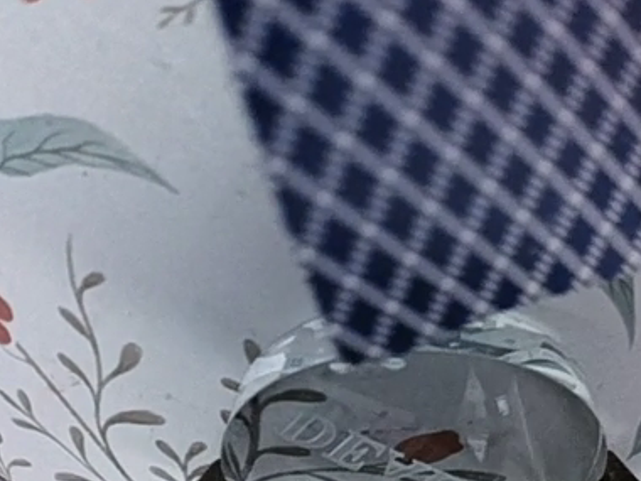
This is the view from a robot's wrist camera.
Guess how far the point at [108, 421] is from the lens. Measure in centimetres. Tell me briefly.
About 9.8 cm from the camera.

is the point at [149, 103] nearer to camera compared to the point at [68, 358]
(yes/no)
Yes

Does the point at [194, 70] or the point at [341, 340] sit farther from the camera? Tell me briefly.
The point at [194, 70].

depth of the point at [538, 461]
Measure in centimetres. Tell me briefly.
Depth: 7.6 cm.

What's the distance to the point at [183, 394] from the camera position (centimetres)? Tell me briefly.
It's 9.1 cm away.

